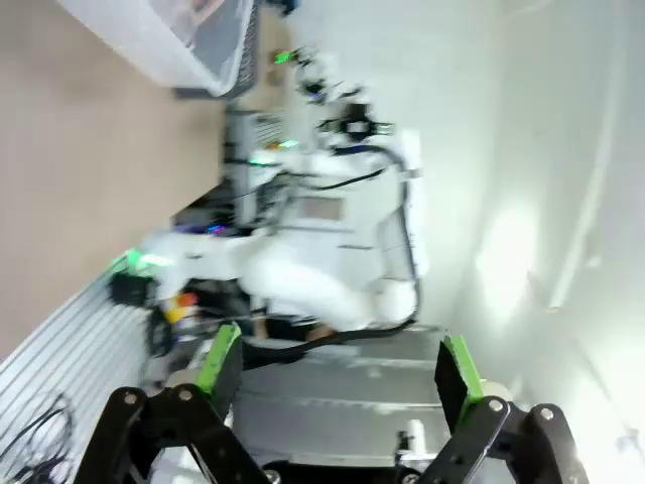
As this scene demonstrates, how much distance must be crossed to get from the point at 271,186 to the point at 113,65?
1.555 metres

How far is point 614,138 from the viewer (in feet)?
5.343

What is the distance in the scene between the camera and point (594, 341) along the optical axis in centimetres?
172.5

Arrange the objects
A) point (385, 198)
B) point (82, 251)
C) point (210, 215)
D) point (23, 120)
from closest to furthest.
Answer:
point (23, 120)
point (82, 251)
point (210, 215)
point (385, 198)

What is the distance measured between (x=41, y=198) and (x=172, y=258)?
52.2 cm

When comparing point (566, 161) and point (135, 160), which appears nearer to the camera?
point (135, 160)

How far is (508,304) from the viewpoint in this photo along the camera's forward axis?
272.1 centimetres

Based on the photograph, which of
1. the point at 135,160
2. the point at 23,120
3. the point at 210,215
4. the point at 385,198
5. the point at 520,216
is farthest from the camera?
the point at 385,198

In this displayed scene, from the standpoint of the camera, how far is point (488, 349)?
294.2 centimetres

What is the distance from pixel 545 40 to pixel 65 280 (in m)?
3.218

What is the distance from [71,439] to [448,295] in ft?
11.967

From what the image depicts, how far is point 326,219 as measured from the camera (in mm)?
3026

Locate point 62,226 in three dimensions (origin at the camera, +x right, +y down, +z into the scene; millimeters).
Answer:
(-362, -29, 420)

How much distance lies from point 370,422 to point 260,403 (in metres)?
0.971

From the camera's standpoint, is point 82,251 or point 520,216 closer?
point 82,251

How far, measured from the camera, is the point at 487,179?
312.1 cm

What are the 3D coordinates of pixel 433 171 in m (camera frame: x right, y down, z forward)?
(0.974, -0.658, 3.055)

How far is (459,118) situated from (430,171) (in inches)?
21.12

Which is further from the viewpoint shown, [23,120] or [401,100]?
[401,100]

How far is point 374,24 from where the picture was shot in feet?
8.163

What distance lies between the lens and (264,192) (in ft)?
6.467

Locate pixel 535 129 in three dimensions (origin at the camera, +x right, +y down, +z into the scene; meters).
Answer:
(1.675, -0.924, 2.434)

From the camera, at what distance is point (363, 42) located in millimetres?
2557
